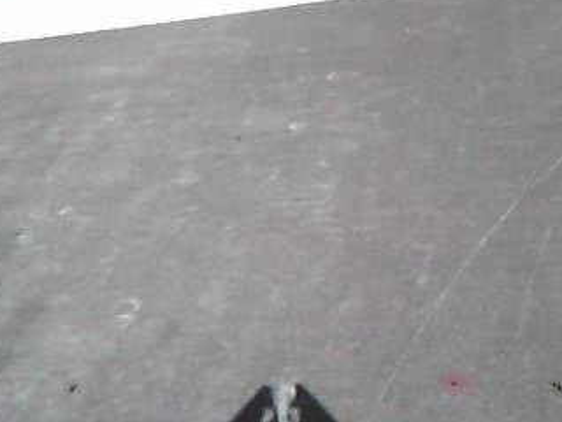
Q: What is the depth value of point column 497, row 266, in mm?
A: 354 mm
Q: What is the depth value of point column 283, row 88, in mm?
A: 585 mm
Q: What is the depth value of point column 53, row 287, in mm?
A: 402 mm
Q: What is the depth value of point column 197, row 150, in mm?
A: 515 mm
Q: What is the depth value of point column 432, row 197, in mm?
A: 413 mm
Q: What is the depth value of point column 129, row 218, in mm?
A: 452 mm
